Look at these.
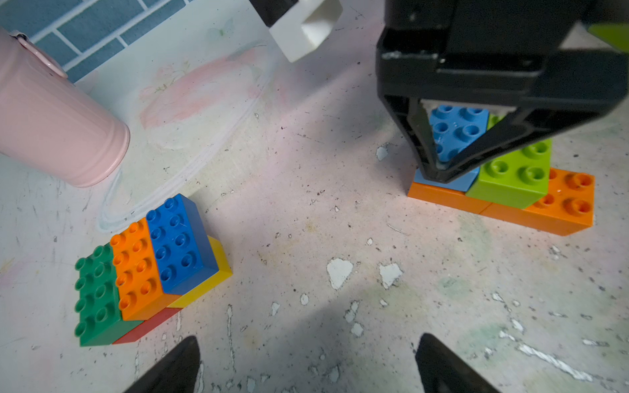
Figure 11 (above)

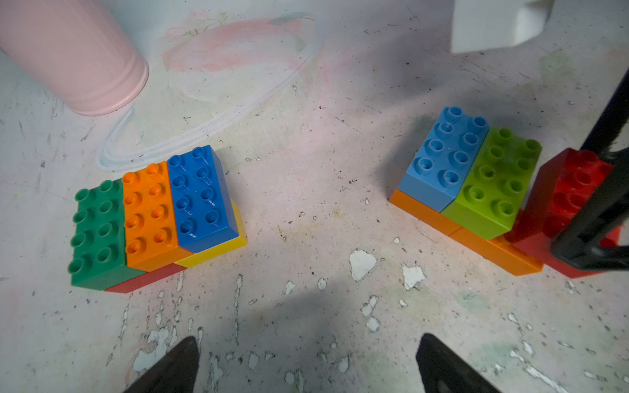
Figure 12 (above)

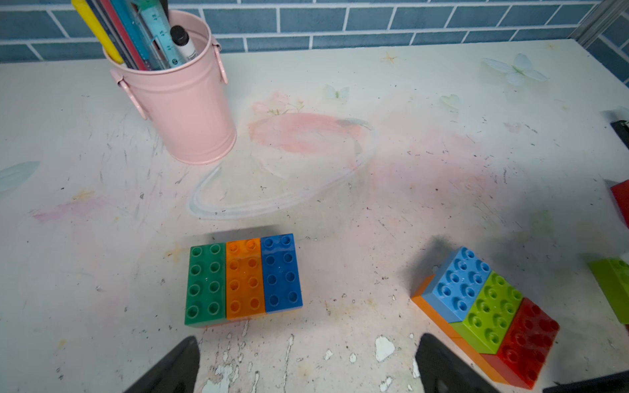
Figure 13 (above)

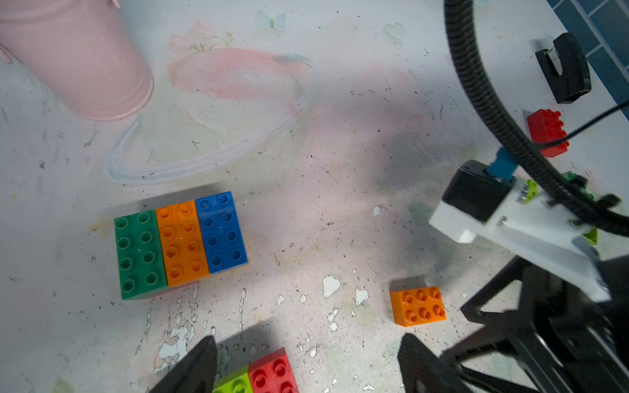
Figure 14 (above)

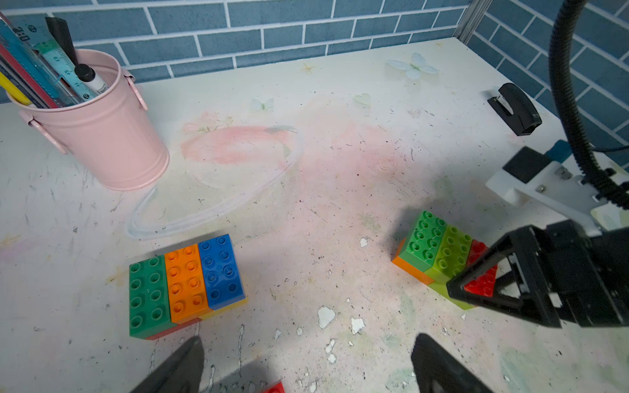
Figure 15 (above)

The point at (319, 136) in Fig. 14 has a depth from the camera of 0.287m.
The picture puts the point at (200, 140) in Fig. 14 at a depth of 0.255m.
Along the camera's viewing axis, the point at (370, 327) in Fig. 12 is 0.142m out.
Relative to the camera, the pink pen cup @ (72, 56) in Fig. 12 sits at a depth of 0.193m.
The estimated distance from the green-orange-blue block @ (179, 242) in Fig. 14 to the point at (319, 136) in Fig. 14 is 0.191m.
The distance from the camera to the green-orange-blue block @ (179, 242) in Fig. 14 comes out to 0.184m.
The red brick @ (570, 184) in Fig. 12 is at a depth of 0.127m.
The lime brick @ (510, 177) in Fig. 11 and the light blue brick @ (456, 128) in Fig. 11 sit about 0.038m from each other.
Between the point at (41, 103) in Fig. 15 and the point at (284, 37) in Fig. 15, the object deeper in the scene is the point at (284, 37) in Fig. 15.
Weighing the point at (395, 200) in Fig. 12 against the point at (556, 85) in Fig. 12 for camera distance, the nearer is the point at (395, 200) in Fig. 12.
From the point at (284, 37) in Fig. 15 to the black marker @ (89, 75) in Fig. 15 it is 0.386m.
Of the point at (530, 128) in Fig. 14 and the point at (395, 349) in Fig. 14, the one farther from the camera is the point at (530, 128) in Fig. 14.
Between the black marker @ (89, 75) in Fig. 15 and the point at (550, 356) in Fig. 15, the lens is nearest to the black marker @ (89, 75) in Fig. 15.
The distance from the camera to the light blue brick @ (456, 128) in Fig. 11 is 0.137m.
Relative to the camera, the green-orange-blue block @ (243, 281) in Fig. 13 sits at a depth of 0.192m.
